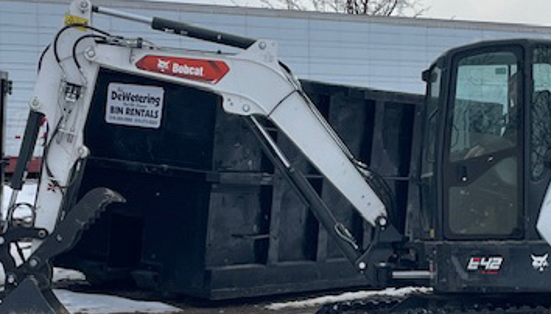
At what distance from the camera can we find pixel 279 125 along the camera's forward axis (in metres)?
8.87

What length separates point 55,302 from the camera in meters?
8.91

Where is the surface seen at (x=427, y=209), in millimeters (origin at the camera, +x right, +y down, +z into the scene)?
(1101, 378, 8416)

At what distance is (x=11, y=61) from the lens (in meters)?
27.5

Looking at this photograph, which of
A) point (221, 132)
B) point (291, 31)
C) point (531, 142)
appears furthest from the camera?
point (291, 31)

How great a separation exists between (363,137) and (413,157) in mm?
699

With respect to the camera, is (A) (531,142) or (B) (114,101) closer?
(A) (531,142)

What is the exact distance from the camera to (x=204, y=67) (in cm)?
884

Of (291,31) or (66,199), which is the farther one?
(291,31)

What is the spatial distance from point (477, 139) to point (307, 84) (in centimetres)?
363

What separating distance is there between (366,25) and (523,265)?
79.5 ft

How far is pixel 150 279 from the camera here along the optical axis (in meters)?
11.3

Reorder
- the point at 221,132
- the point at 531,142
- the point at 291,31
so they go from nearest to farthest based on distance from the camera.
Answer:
the point at 531,142
the point at 221,132
the point at 291,31

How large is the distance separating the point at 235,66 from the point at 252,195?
103 inches

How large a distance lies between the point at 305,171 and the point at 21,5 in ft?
58.2

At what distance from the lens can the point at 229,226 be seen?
11070 millimetres

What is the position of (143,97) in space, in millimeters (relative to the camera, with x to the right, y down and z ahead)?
(-1259, -574, 11250)

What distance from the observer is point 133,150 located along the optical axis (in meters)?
11.4

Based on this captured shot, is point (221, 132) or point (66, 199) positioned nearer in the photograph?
point (66, 199)

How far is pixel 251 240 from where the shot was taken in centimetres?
1128

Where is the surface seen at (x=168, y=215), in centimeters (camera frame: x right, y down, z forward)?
(-101, 56, 1112)

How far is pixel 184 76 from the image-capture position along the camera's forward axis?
8.90 metres

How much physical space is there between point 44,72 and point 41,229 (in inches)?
47.5
